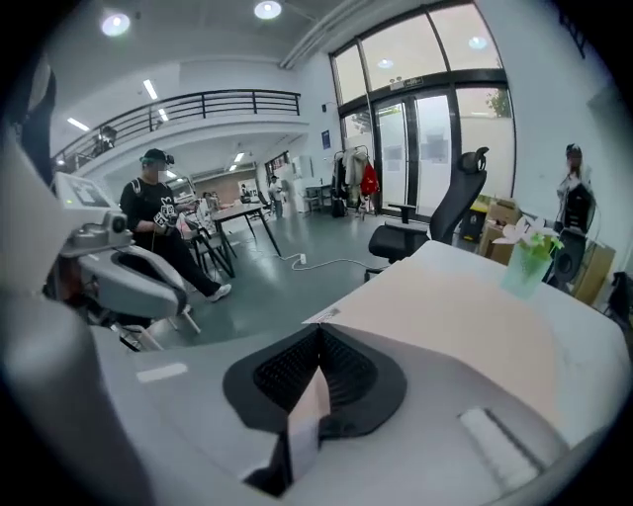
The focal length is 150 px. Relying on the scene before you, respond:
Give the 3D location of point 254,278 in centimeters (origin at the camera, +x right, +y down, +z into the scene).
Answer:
(-73.4, 31.8, 160.8)

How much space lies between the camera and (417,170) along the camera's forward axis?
2.21 m

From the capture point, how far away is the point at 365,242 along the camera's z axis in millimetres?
2035

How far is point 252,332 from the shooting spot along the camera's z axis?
98.2cm

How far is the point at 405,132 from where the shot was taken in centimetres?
205.8

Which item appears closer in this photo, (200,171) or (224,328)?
(224,328)

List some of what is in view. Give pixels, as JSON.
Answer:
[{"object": "person", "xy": [158, 222]}]

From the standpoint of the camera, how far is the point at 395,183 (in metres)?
2.66

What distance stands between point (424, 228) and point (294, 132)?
14.091 feet

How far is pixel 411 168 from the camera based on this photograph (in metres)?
2.28

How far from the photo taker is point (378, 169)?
2.79 m

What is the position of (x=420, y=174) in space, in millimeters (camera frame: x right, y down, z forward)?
(1826, -1366, 2201)

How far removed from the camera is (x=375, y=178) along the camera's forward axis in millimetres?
2581

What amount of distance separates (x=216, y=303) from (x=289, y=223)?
2.48 meters

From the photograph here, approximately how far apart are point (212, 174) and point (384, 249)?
6.47 meters

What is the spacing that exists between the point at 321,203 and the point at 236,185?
147.03 inches

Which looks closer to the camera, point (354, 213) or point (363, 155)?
point (363, 155)

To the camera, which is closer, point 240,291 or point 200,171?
point 240,291
